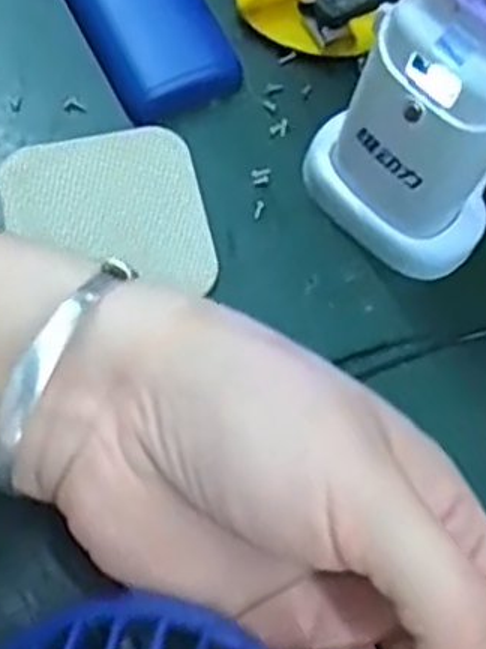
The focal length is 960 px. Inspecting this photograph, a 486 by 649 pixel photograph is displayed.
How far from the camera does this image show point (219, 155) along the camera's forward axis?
0.328 m

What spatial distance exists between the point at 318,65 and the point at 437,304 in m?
0.097

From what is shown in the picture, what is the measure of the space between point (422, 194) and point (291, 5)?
10.3 centimetres

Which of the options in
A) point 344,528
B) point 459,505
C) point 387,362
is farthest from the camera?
point 387,362

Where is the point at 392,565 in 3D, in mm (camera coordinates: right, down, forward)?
(30, 49, 202)

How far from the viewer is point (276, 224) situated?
321 millimetres

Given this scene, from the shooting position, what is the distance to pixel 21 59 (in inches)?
12.99

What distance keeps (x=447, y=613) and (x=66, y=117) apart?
20.9 centimetres

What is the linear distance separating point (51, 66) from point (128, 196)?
0.184ft

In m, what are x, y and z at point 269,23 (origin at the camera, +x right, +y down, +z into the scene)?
(0.010, -0.110, 0.342)

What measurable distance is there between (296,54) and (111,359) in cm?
17.3

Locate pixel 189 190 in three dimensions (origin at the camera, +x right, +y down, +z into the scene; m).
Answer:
(-0.018, -0.046, 0.324)

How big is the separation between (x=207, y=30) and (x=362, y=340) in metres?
0.125

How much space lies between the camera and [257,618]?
9.78 inches

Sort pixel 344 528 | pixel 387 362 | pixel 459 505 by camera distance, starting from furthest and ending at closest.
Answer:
pixel 387 362, pixel 459 505, pixel 344 528

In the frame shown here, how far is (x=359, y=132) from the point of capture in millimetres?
284

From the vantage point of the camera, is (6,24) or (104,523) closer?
(104,523)

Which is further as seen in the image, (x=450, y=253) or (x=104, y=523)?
(x=450, y=253)

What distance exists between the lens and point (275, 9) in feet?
1.120

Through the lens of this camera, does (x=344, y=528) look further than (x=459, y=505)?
No

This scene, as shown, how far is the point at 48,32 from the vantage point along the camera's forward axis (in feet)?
1.099

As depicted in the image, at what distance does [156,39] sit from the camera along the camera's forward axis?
0.325 meters

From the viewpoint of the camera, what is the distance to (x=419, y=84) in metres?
0.252
